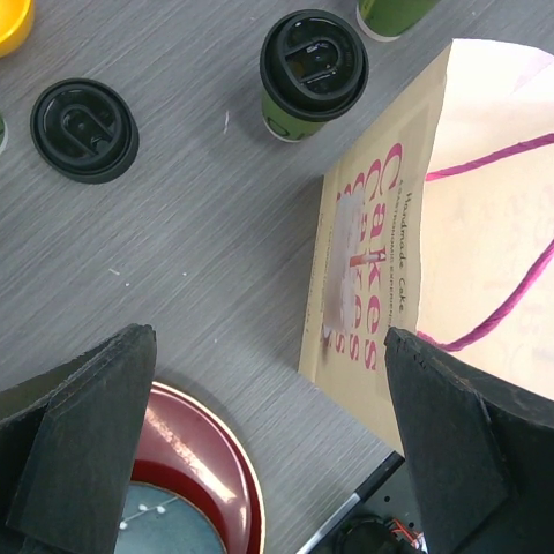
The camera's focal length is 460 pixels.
Is the black lid located at (84, 127) further left than the gripper is? Yes
What's the distance from my viewpoint to the black lid located at (84, 127)? I need it in cm. 39.7 cm
Sideways adjustment for the green printed cup located at (384, 20)? I need it in cm. Right by 11.2 cm
How far past the fingertips, in the pointing direction, is the green printed cup located at (384, 20)? I need it in cm. 40.0 cm
